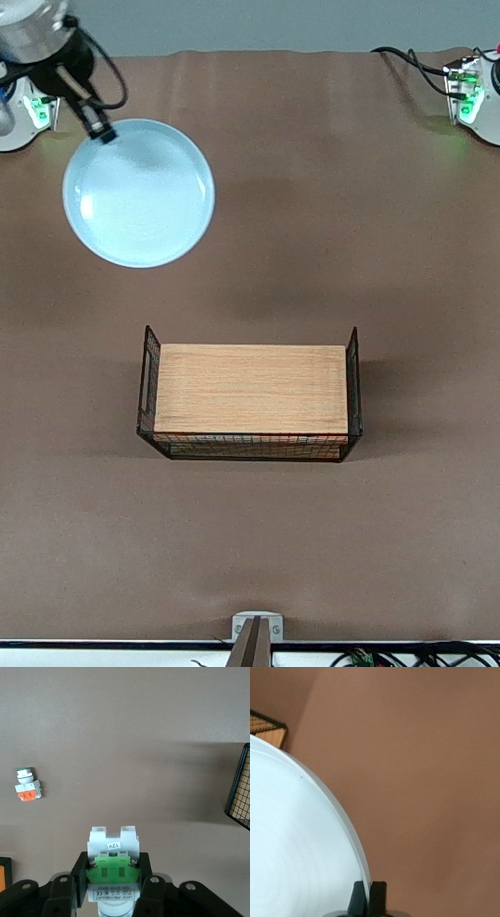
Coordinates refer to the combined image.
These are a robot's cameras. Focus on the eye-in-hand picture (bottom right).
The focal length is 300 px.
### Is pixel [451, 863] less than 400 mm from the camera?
No.

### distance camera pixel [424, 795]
Around 579 mm.

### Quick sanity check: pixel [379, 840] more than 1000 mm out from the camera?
No.

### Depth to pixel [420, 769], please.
Around 566 mm.

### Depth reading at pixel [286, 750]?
Around 568 mm.

